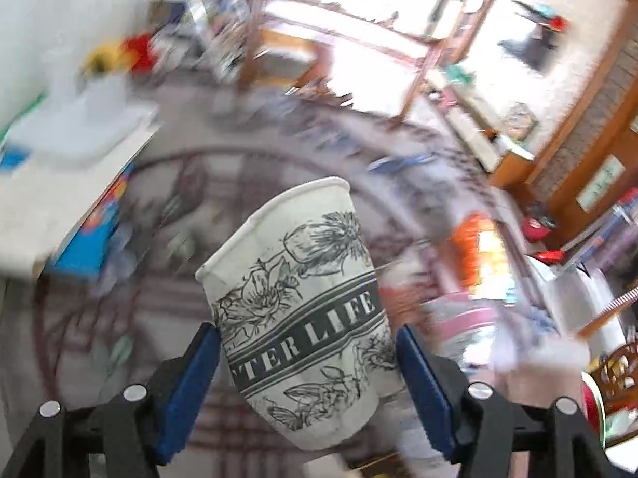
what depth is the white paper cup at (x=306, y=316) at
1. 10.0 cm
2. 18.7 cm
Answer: 1. 10.0 cm
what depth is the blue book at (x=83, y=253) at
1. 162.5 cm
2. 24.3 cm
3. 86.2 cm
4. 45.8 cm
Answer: 2. 24.3 cm
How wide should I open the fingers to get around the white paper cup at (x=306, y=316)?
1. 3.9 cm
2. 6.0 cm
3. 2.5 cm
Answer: 2. 6.0 cm
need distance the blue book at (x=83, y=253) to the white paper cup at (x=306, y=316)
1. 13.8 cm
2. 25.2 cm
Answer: 2. 25.2 cm
